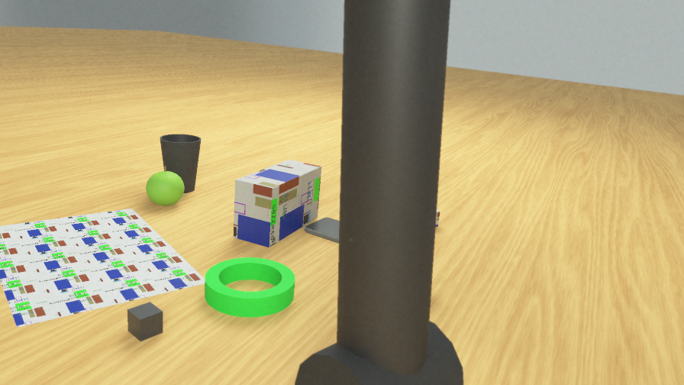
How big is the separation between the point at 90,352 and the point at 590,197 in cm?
107.3

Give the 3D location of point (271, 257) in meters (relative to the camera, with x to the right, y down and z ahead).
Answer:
(-0.101, 0.092, 0.772)

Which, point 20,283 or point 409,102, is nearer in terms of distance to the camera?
point 409,102

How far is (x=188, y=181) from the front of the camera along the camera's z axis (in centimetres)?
99.4

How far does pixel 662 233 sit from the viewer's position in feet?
3.38

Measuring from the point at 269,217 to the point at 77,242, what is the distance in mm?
269

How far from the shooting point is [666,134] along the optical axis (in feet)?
7.39

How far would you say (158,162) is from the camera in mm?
1176

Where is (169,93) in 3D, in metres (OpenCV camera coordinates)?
(-0.661, -0.380, 2.082)

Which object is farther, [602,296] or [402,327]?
[602,296]

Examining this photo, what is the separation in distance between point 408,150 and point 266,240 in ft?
1.80

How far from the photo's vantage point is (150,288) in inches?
25.84

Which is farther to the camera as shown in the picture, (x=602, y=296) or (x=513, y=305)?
(x=602, y=296)

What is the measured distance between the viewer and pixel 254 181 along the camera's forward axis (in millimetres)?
797

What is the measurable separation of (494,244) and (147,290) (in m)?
0.55

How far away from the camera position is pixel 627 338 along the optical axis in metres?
0.65

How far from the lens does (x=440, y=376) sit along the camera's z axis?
326 mm

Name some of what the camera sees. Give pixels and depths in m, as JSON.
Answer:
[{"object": "box", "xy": [275, 202], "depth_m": 0.791}, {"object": "cube", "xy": [145, 321], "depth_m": 0.550}, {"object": "cup", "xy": [182, 157], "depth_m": 0.968}]
